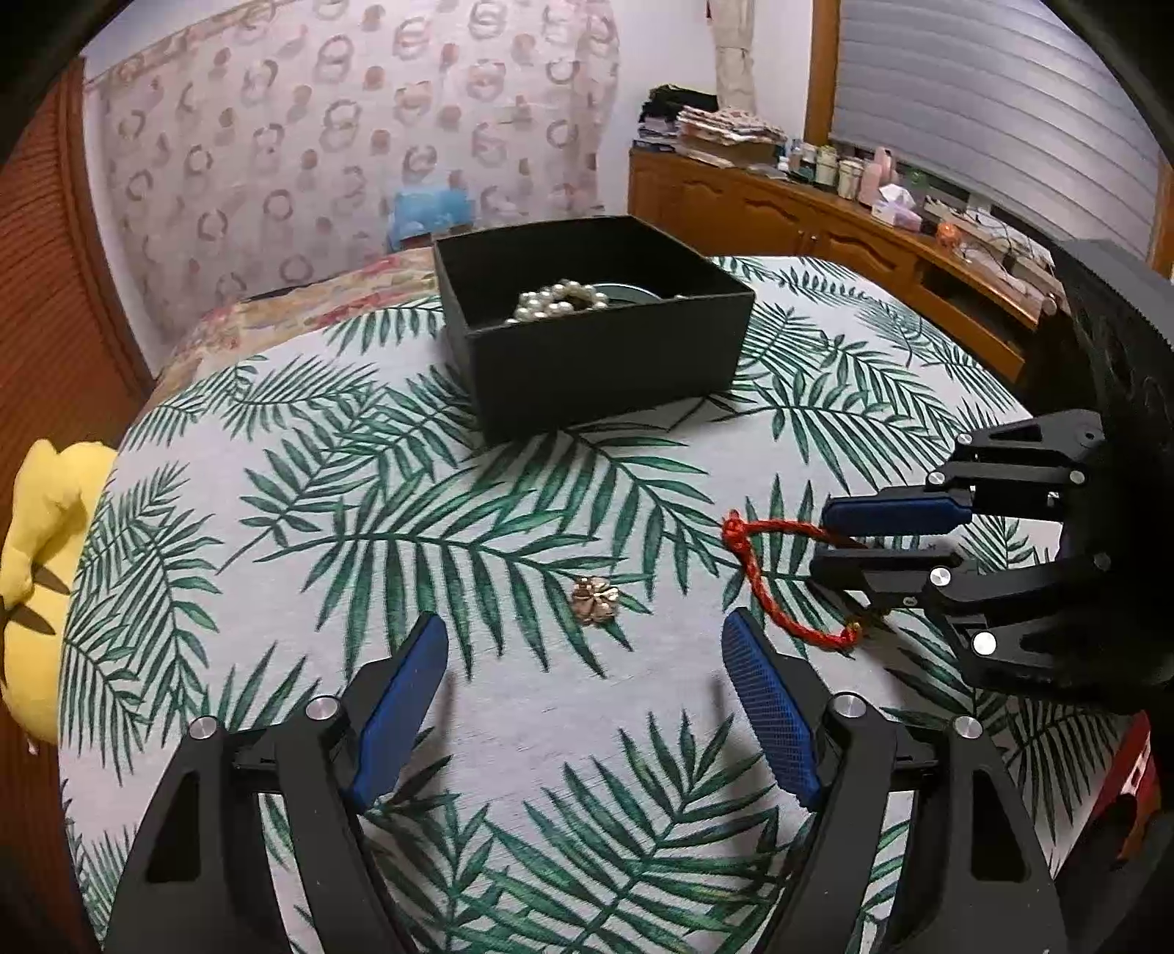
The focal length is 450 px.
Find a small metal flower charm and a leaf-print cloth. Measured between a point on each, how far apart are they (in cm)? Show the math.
Small metal flower charm: pixel (593, 597), depth ≈ 14.4 cm
Leaf-print cloth: pixel (588, 793), depth ≈ 10.5 cm
Difference across the image ≈ 4.9 cm
Depth difference = 14.4 - 10.5 = 3.9 cm
Straight-line distance = √(difference across the image² + depth difference²) = √(4.9² + 3.9²) = 6.3 cm
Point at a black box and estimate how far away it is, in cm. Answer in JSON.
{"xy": [585, 365], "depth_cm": 17.4}
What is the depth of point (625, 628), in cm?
13.9
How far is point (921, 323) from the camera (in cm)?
30.9
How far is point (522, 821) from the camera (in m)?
0.100
